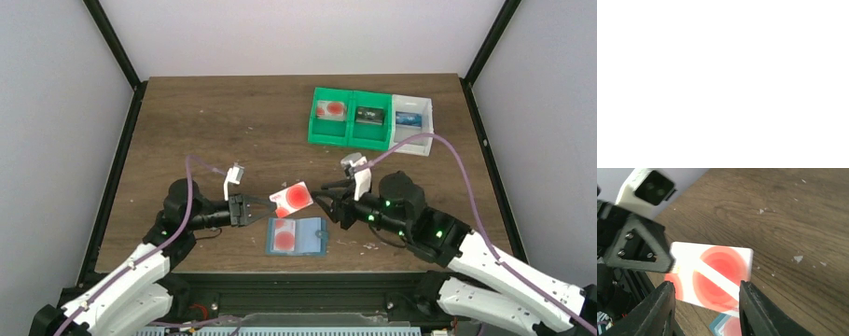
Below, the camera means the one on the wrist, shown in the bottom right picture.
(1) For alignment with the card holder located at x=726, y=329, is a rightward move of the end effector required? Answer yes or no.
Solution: Yes.
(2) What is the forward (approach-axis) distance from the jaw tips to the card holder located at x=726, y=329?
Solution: Around 143 millimeters.
